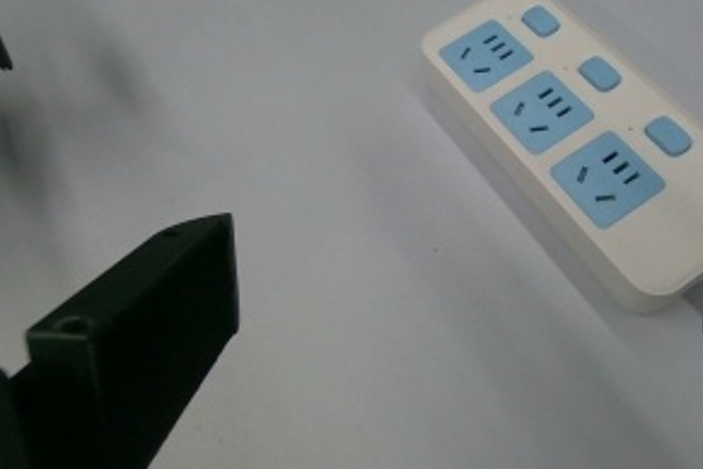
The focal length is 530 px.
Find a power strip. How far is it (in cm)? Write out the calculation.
Location: (629, 177)
Edge pixels: (526, 191), (649, 83)
Span in pixels = sqrt((649 - 526)^2 + (191 - 83)^2) = 164 px
Actual span ≈ 7.2 cm
Depth = focal length * actual span / span in pixels = 530 * 7.2 / 164 = 23.3 cm
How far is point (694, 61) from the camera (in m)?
0.267
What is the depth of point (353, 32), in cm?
31.3
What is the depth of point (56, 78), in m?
0.338
